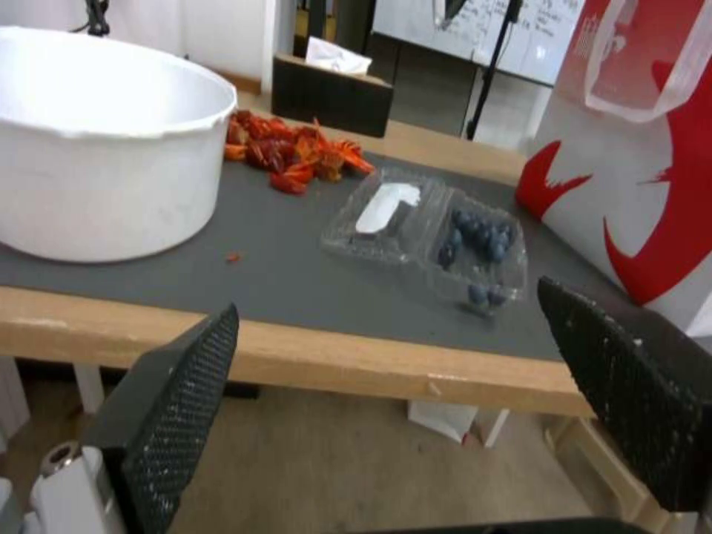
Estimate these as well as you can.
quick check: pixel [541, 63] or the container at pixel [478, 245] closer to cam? container at pixel [478, 245]
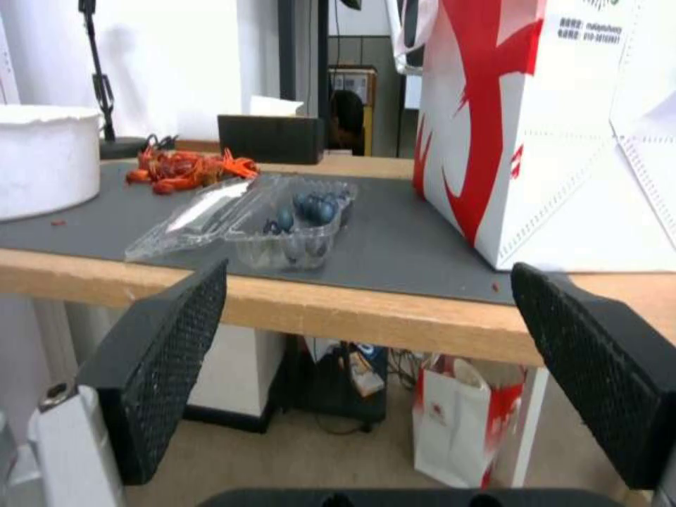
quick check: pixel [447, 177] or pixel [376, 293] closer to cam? pixel [376, 293]
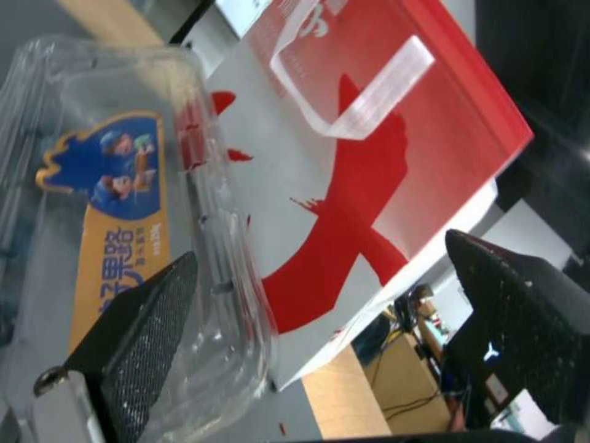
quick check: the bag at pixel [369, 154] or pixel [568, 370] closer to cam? pixel [568, 370]
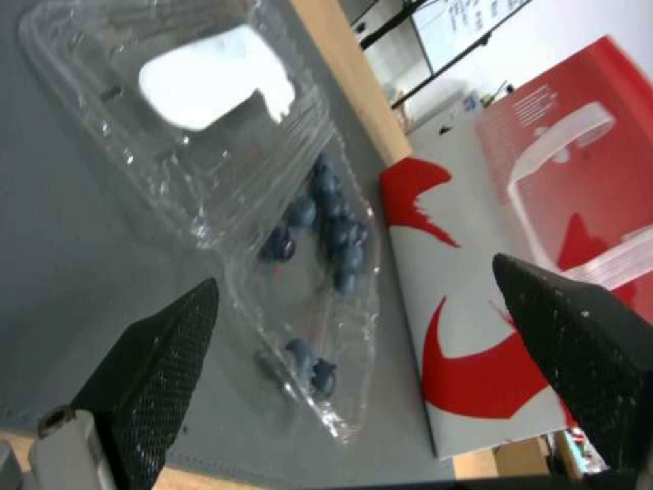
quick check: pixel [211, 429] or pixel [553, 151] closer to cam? pixel [211, 429]
